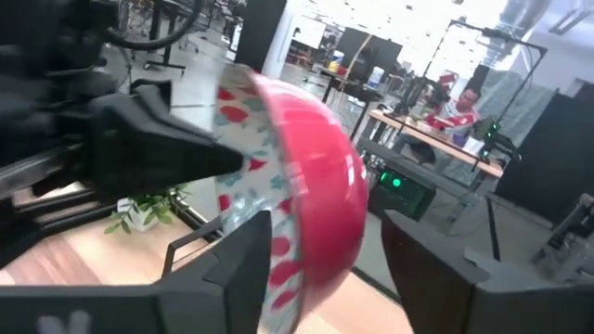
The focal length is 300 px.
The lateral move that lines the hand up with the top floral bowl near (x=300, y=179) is 1cm to the left.
